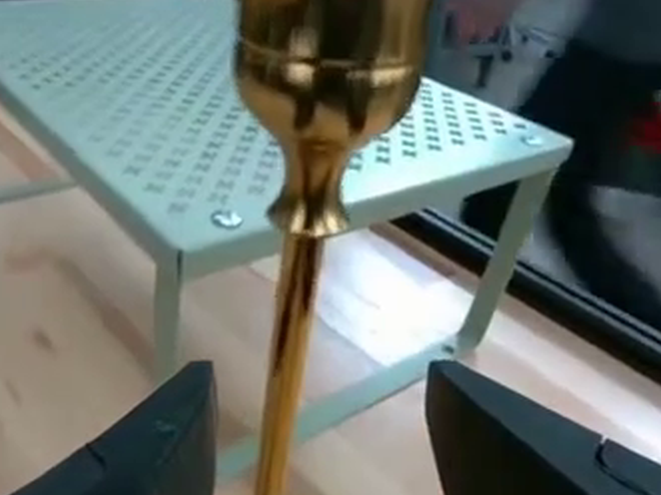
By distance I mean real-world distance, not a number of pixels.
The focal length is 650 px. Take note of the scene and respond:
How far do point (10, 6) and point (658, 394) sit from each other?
0.45 meters

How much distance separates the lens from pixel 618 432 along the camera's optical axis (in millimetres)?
355

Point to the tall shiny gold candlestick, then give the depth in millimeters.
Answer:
(288, 310), 104 millimeters

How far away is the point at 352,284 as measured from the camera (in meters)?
0.43

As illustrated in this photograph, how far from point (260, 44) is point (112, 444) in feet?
0.16

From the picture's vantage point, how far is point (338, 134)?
8.3cm

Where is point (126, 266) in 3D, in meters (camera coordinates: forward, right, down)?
(0.412, -0.132, 0.012)

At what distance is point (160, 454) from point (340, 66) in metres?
0.05

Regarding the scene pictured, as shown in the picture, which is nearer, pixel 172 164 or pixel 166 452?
pixel 166 452

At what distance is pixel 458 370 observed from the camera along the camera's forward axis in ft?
0.33

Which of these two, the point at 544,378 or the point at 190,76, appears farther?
the point at 544,378

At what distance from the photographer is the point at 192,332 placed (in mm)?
368

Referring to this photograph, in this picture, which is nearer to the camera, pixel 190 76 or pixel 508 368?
pixel 190 76

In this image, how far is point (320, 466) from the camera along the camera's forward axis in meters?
0.30

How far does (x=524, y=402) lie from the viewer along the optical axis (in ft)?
0.29

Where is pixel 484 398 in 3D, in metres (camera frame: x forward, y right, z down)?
(0.090, 0.021, 0.021)

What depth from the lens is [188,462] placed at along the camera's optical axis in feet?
0.25
